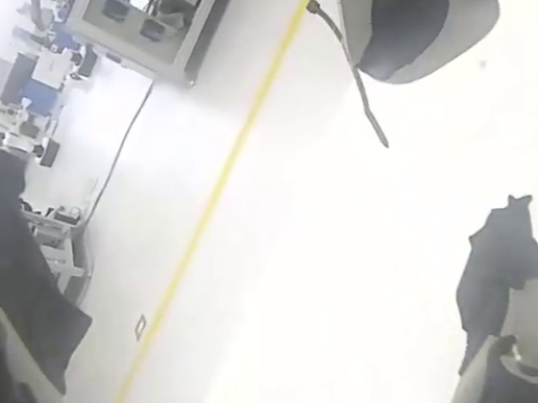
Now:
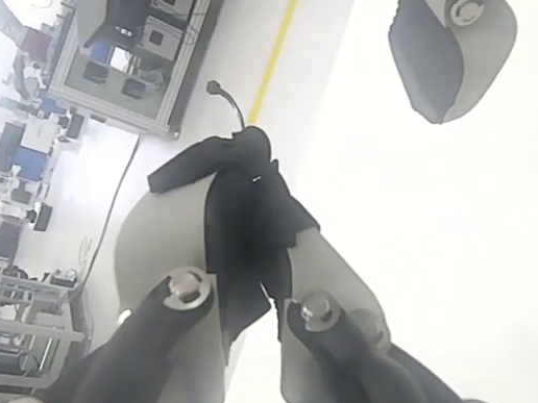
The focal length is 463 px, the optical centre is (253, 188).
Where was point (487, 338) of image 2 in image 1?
hidden
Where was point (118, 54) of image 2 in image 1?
out of view
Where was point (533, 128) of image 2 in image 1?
out of view
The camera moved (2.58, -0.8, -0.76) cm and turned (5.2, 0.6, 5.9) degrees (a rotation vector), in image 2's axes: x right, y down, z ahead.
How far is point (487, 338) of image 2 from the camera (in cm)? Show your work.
Same point in image 1: hidden, so can't triangulate
Estimated depth ≈ 31.9 cm
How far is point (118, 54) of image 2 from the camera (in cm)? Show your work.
Same point in image 1: out of view, so can't triangulate
Estimated depth ≈ 360.2 cm
